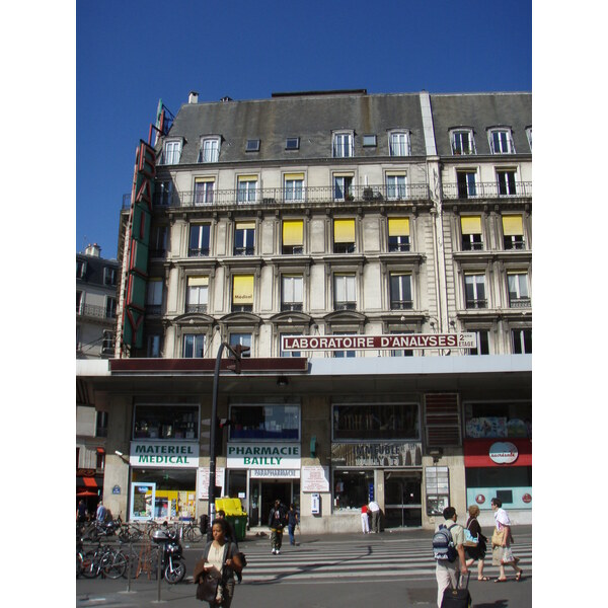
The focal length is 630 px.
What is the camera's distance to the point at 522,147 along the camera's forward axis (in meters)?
30.2

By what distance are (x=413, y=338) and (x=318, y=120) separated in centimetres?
1471

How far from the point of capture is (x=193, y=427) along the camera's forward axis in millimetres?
25266

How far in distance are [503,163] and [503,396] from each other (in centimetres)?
1155

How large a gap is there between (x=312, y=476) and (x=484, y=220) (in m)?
13.6

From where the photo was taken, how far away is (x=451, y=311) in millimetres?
26750

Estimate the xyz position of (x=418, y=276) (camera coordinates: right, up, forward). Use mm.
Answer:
(4990, 1220, 27406)

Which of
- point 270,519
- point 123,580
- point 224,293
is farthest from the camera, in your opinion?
point 224,293

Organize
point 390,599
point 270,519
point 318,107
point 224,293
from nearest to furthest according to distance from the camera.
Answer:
point 390,599 → point 270,519 → point 224,293 → point 318,107

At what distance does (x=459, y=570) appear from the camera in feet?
25.3

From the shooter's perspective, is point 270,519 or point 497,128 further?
point 497,128

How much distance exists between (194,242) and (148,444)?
9.33 meters

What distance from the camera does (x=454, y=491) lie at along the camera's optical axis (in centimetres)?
2380

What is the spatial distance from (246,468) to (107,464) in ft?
18.6

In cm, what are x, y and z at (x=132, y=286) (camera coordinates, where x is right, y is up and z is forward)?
(-742, 77, 2706)

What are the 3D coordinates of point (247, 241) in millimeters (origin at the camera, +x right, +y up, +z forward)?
(-2569, 2846, 28594)

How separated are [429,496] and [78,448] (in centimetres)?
2056

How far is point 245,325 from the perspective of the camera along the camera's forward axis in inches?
1064

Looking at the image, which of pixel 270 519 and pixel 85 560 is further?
pixel 270 519

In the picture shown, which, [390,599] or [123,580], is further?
[123,580]

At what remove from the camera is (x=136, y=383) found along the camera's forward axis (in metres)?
25.2

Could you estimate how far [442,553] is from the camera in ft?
24.1

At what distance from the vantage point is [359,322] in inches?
1049
